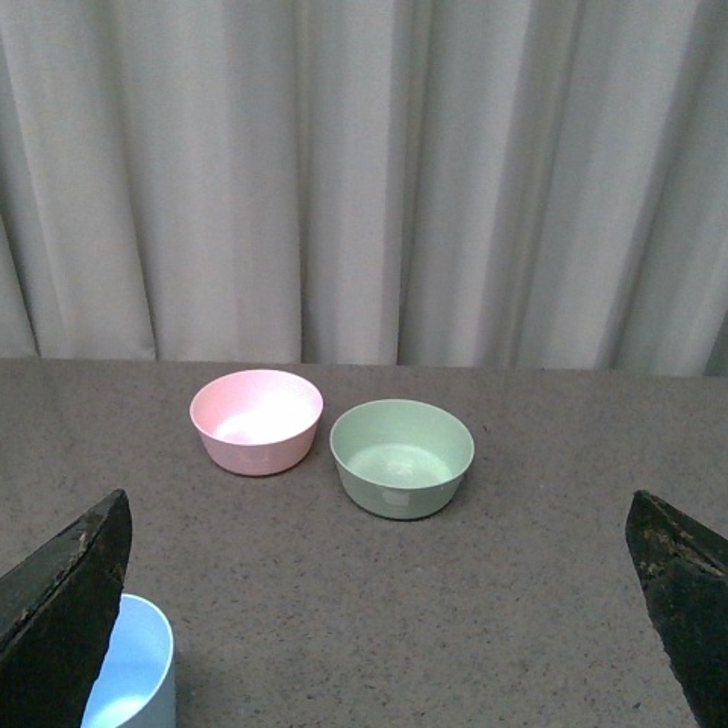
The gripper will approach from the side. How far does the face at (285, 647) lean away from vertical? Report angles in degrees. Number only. 90
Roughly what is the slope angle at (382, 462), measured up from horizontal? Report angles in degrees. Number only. 9
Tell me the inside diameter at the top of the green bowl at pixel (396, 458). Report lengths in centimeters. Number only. 11.3
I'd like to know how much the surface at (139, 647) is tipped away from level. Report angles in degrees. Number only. 85
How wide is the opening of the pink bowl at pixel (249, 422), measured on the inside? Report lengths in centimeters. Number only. 11.8
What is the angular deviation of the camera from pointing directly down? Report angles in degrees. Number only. 60
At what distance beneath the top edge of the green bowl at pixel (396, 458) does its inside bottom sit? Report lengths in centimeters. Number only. 4.2
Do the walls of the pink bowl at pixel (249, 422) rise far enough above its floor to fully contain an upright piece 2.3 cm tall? yes
